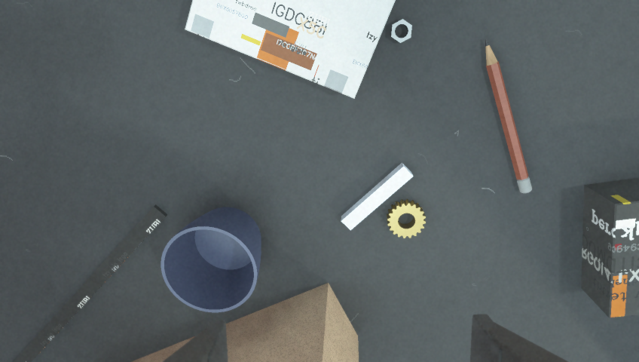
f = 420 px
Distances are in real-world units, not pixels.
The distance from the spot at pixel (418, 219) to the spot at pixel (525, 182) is 79 mm.
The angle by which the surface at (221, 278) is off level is 80 deg.
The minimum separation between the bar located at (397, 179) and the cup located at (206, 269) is 63 mm.
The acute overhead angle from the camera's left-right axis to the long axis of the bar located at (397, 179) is 45 deg.
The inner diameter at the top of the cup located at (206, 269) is 62 mm.
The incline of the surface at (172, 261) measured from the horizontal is 84 deg.
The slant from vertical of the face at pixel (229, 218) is 8 deg.
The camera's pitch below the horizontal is 71 deg.
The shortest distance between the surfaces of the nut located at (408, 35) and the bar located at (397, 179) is 84 mm.
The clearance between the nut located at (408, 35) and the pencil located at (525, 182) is 49 mm.
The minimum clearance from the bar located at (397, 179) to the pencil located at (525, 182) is 69 mm.
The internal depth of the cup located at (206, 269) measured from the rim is 45 mm.
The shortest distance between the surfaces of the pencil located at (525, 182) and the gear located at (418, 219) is 70 mm.
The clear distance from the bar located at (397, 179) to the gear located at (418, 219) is 9 mm.
